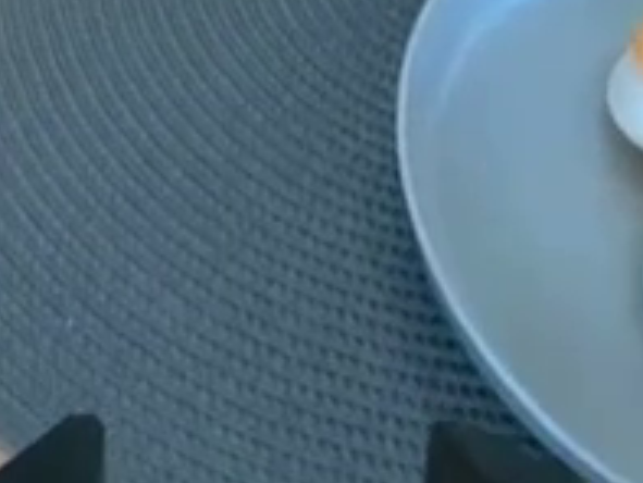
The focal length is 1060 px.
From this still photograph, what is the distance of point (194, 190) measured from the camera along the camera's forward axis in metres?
0.254

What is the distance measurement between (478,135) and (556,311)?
0.049 meters

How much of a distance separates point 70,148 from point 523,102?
11.4 cm

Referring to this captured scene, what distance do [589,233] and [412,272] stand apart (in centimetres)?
4.2

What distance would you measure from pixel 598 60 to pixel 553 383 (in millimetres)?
95

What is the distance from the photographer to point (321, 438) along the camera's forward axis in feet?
0.746

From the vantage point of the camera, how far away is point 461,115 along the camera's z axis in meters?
0.270

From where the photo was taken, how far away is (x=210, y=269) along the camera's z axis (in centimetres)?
24.4

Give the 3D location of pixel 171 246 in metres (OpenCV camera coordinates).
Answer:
(-0.036, 0.001, 0.246)

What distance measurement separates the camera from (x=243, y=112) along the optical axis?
268 mm

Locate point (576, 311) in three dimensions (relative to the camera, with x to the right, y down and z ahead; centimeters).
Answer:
(5.6, 1.6, 24.9)

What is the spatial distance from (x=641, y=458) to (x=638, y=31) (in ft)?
0.340

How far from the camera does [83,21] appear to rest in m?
0.276

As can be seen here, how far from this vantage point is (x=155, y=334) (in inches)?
9.19

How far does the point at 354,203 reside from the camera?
0.264 metres

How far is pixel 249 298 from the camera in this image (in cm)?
24.2

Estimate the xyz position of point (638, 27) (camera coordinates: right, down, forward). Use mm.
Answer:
(75, -51, 272)
